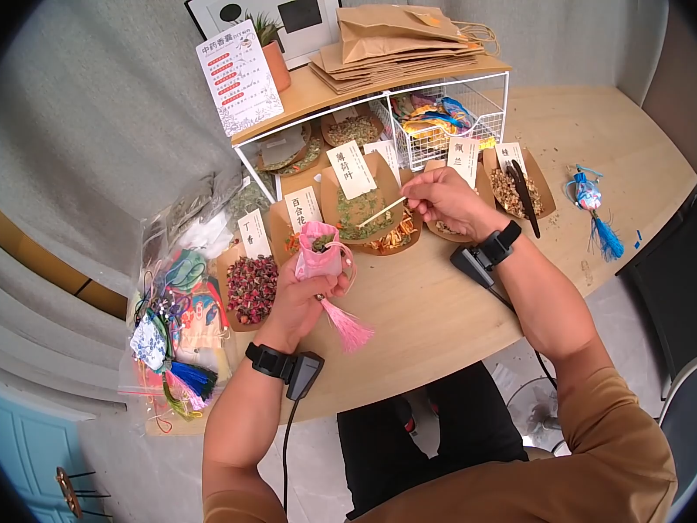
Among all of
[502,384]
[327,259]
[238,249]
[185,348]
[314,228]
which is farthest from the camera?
[502,384]

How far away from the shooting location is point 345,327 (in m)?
0.38

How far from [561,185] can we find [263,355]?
609 mm

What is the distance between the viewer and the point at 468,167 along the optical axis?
0.42 m

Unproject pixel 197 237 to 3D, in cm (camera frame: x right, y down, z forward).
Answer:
(-33.1, -5.1, 51.8)

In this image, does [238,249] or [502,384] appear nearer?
[238,249]

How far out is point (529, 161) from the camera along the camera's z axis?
1.334ft

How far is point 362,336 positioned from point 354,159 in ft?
0.96

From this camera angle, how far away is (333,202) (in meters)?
0.44

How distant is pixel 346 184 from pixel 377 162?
6.6 cm

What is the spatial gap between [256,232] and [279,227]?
4.3 centimetres

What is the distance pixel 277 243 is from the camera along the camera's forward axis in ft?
1.44

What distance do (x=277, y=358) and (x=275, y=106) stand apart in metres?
0.36

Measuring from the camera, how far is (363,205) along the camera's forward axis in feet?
1.41

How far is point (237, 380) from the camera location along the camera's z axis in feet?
0.99

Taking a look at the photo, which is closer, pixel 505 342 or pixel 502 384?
pixel 505 342

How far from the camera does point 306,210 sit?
46.9 cm

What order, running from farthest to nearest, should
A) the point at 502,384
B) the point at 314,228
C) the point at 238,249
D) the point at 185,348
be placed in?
the point at 502,384
the point at 238,249
the point at 185,348
the point at 314,228

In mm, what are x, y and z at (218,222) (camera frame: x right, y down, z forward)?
(-281, -84, 526)

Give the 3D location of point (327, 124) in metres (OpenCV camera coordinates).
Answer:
(-0.051, -0.317, 0.563)

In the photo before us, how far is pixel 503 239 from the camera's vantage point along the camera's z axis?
0.29m

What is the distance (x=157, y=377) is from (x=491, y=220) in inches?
23.13

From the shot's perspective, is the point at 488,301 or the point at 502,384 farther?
the point at 502,384
